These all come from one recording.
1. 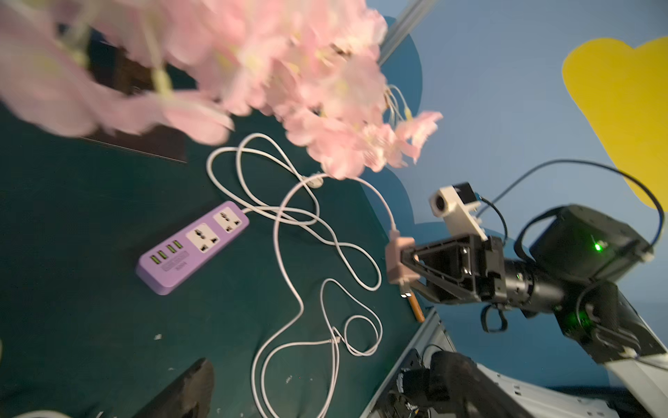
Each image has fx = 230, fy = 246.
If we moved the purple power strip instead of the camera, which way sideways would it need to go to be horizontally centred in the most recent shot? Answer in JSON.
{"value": "right"}
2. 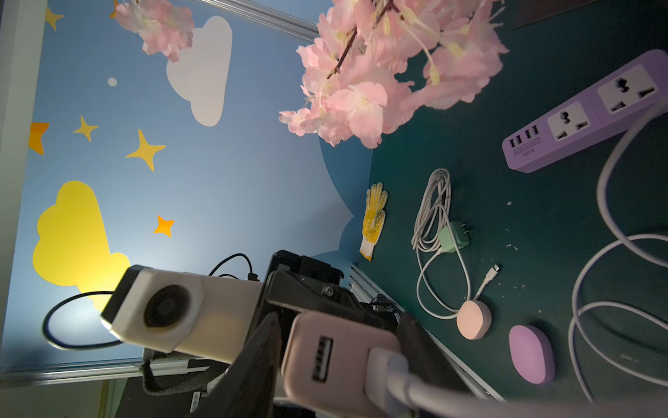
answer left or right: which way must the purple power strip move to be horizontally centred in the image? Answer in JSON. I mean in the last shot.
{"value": "left"}
